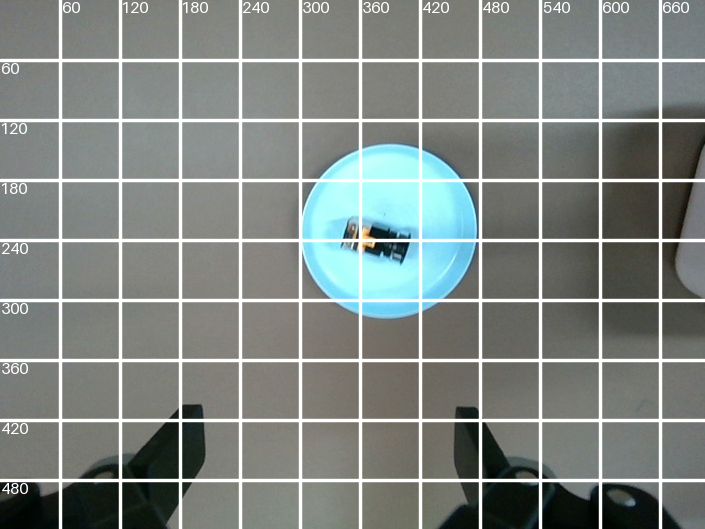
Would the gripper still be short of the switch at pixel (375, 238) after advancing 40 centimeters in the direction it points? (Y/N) N
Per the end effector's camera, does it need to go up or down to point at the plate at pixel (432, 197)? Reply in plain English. I'd say up.
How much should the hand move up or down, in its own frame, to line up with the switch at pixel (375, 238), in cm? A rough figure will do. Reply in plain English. Moving 7 centimeters up aligns it.
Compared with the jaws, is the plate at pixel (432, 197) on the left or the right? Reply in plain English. I'd say right.
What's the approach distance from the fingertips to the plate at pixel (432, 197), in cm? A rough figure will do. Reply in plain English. 30 centimeters along the approach axis.
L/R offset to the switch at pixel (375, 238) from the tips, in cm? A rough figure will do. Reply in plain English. Probably 3 centimeters right.
